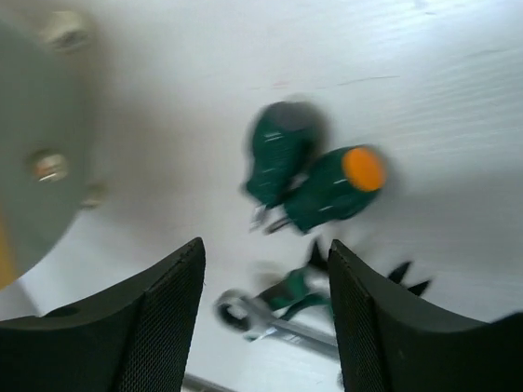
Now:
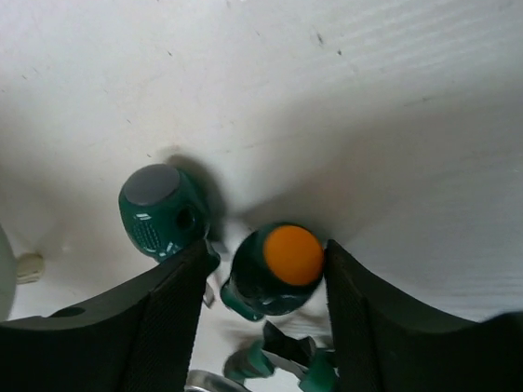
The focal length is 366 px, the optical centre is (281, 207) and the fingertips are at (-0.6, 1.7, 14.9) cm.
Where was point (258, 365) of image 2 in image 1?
[293, 287]
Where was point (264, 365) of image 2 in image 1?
[299, 287]
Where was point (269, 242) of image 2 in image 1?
[346, 157]
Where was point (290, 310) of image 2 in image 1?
[353, 213]
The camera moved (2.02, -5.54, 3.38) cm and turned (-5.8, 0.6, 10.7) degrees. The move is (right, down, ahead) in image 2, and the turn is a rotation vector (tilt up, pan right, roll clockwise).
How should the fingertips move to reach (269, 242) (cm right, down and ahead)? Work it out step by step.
Match in image 1: (346, 157)
Lens distortion: small
Corrected for the turn = (346, 157) rotated by (5.8, -0.6, -10.7) degrees = (329, 108)
Shift in y = 108 - 242 = -134 px
Pixels from centre = 108 - 207 = -99 px
Depth = (focal length × move down - pixels from centre × move ahead) / shift = (366 × (-5.54) - (-99) × 3.38) / (-134) = (-2027.64 - (-334.62)) / (-134) = -1693.02 / (-134) = 12.6 cm
Right of the camera = (x - centre x) × depth / focal length = (269 - 281) × 12.6 / 366 = -0.4 cm
Down from the camera = (y - centre y) × depth / focal length = (242 - 207) × 12.6 / 366 = 1.2 cm
Offset = (right, down, depth) - fingertips = (-0.4, 1.2, 12.6) - (-0.6, 1.7, 14.9) = (0.2, -0.5, -2.3) cm
If I closed now, would that point be between the fingertips? no
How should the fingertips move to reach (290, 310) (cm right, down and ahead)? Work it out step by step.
Match in image 1: (353, 213)
Lens distortion: small
Corrected for the turn = (353, 213) rotated by (5.8, -0.6, -10.7) degrees = (346, 163)
Shift in y = 163 - 310 = -147 px
Pixels from centre = 163 - 207 = -44 px
Depth = (focal length × move down - pixels from centre × move ahead) / shift = (366 × (-5.54) - (-44) × 3.38) / (-147) = (-2027.64 - (-148.72)) / (-147) = -1878.92 / (-147) = 12.8 cm
Right of the camera = (x - centre x) × depth / focal length = (290 - 281) × 12.8 / 366 = 0.3 cm
Down from the camera = (y - centre y) × depth / focal length = (310 - 207) × 12.8 / 366 = 3.6 cm
Offset = (right, down, depth) - fingertips = (0.3, 3.6, 12.8) - (-0.6, 1.7, 14.9) = (0.9, 1.9, -2.1) cm
If I closed now, would that point be between the fingertips? maybe
